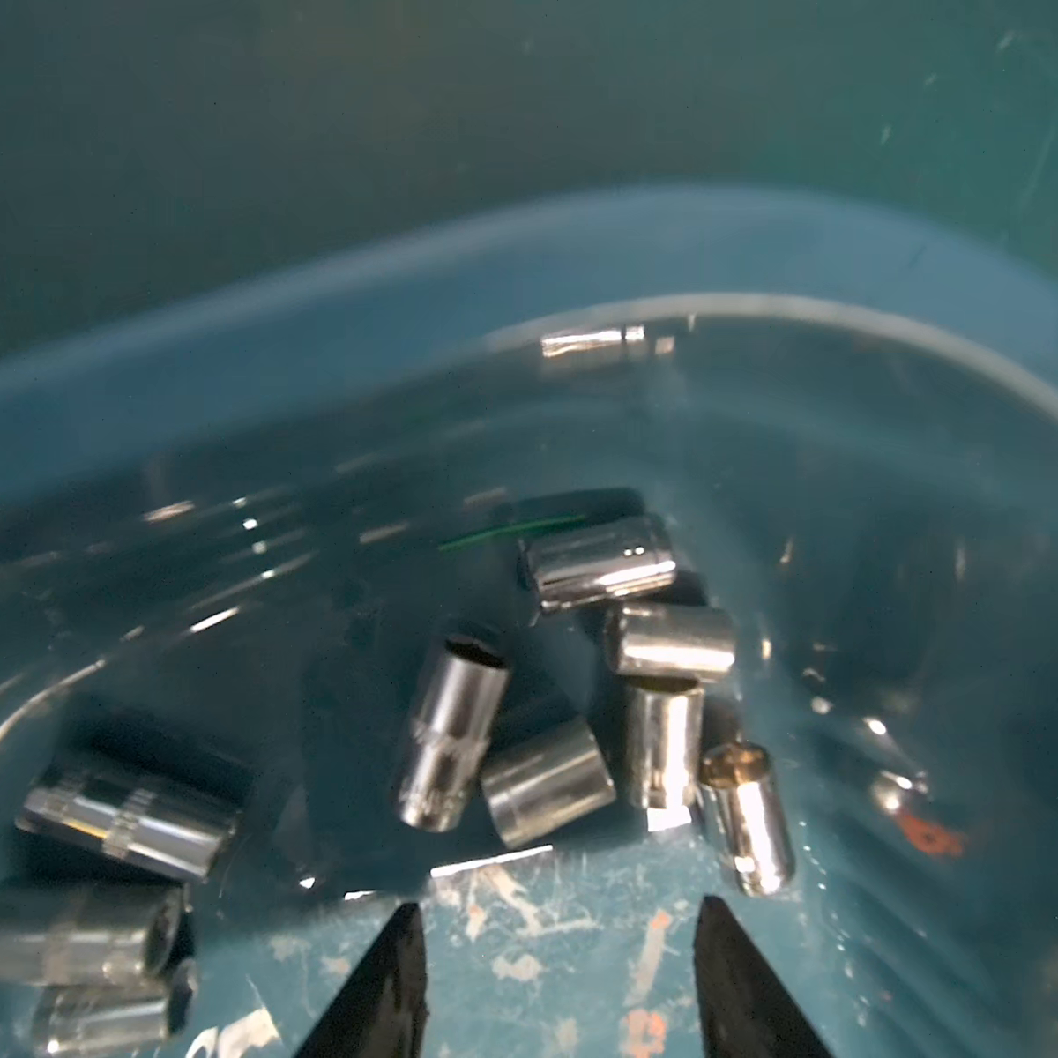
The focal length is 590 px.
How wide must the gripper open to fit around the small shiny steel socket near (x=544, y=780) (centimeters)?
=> 1.9 centimeters
